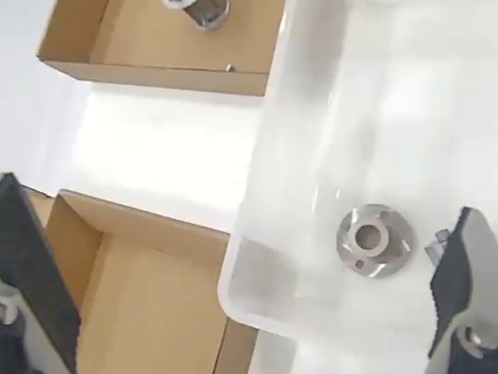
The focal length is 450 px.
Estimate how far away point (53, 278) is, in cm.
10.8
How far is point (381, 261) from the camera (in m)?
0.326
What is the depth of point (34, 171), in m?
1.361
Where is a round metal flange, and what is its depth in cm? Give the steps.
Position in the image: (375, 241)
Edge pixels: (340, 224), (410, 259)
Span in the image = √((410 - 340)² + (259 - 224)²) = 78 px
Physical span ≈ 5.6 cm
Depth = focal length × physical span / span in the image = 450 × 5.6 / 78 = 32.3 cm
